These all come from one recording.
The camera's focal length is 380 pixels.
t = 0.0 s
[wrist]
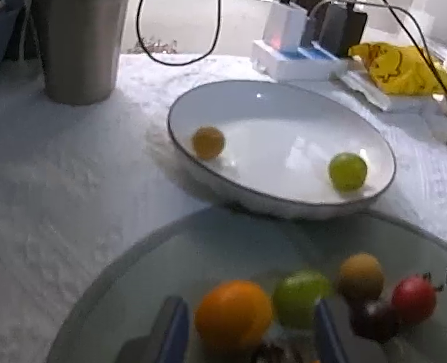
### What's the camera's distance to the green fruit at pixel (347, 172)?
That's 26.2cm.

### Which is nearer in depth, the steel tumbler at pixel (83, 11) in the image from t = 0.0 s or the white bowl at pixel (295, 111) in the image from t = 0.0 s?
The closer one is the steel tumbler.

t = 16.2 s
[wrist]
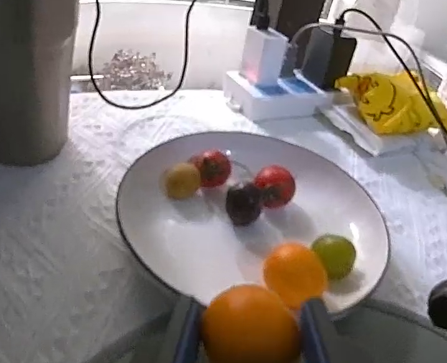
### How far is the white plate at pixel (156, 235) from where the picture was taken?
It's roughly 23.4cm from the lens.

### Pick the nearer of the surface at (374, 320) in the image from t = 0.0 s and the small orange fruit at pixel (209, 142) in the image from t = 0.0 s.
Pretty sure it's the surface at (374, 320) in the image from t = 0.0 s.

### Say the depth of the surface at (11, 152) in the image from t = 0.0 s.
Close to 26.1cm.

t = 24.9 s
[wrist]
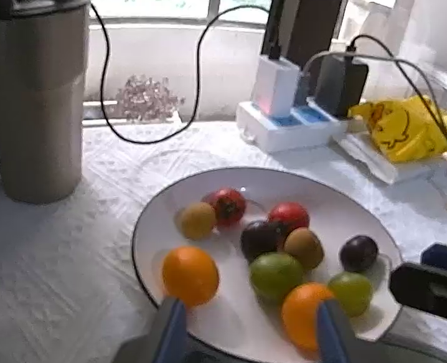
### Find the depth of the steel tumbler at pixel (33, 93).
I'd estimate 22.8cm.

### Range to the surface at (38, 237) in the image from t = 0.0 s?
20.7cm from the camera.

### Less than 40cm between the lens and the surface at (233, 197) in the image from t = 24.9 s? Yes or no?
Yes.

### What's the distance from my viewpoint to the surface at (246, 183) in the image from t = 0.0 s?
Approximately 26.8cm.

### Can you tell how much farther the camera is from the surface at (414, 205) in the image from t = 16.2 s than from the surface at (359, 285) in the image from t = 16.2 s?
11.2cm, approximately.

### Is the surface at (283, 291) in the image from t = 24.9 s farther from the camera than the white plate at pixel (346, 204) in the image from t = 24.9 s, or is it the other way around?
The white plate at pixel (346, 204) in the image from t = 24.9 s.

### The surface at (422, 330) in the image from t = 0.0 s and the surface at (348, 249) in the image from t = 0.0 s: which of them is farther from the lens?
The more distant is the surface at (348, 249) in the image from t = 0.0 s.

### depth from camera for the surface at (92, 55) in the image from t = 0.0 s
30.4cm.

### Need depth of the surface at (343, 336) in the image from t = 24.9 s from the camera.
I'd say 9.3cm.

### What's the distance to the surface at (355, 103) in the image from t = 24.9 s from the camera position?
Somewhere near 41.8cm.

